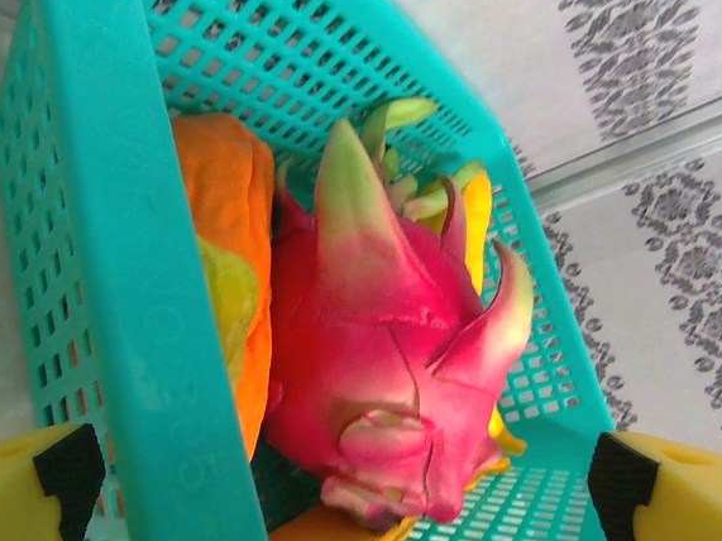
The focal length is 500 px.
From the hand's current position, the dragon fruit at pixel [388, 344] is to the right.
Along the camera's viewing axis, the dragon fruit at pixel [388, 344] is 16.3 cm out.
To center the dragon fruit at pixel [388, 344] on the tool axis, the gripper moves 1.4 cm to the right and 2.1 cm down.
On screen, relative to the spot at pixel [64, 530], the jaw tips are higher.
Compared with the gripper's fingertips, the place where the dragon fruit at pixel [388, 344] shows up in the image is higher.
